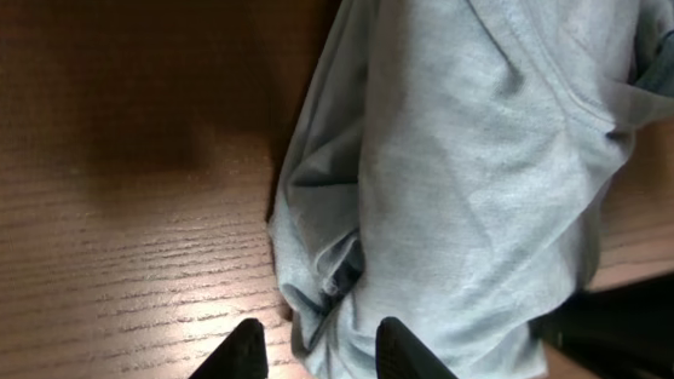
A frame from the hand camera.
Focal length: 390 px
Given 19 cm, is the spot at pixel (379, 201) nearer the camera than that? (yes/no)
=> Yes.
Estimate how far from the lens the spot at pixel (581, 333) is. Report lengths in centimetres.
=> 16.3 cm.
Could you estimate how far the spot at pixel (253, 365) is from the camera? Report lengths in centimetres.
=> 8.1 cm.
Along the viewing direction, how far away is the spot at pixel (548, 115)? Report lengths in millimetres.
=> 130 mm.
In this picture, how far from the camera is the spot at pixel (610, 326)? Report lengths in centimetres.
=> 15.2 cm.
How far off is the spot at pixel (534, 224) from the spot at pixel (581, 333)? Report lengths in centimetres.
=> 6.3 cm.
